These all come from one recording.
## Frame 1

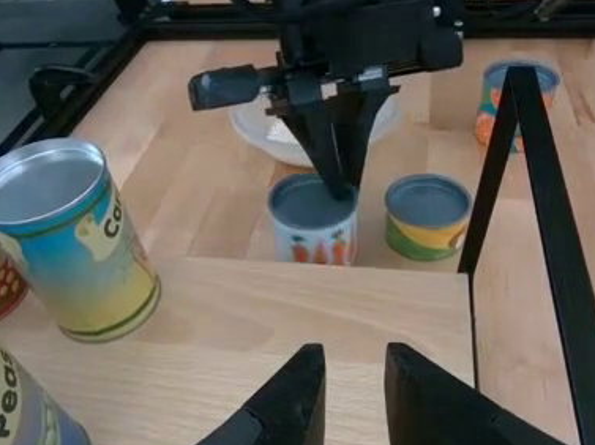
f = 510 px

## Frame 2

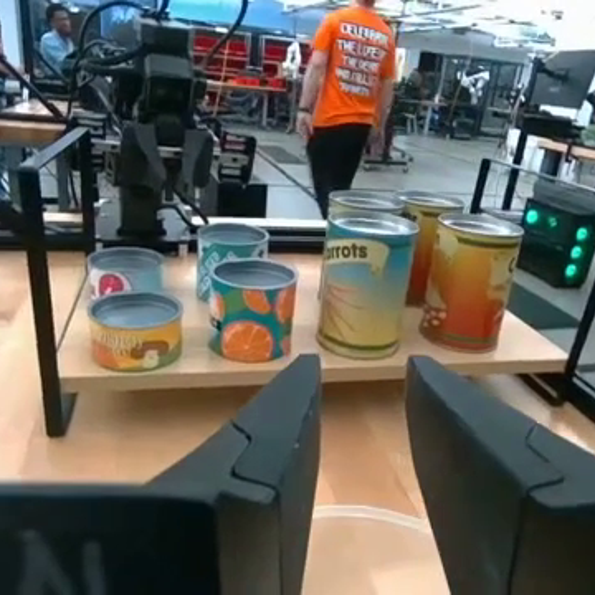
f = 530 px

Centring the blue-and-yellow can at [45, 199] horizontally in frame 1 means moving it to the right.
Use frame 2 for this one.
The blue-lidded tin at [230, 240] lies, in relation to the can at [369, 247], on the left side of it in the image.
